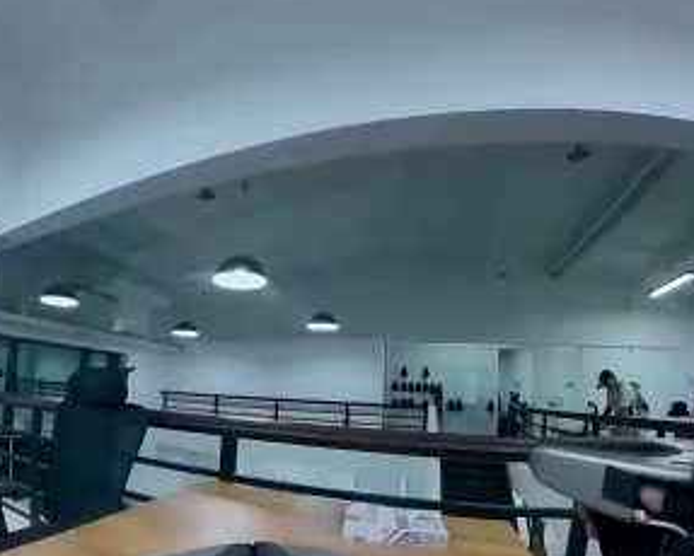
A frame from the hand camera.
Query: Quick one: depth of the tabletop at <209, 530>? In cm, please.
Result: 70.9 centimetres
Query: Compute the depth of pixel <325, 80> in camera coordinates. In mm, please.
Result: 1789 millimetres
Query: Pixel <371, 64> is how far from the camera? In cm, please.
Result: 176.6 centimetres
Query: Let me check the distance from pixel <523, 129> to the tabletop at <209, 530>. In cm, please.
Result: 194.0 centimetres
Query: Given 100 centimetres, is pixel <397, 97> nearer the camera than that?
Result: Nope
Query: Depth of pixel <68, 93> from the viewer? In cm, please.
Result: 253.2 centimetres
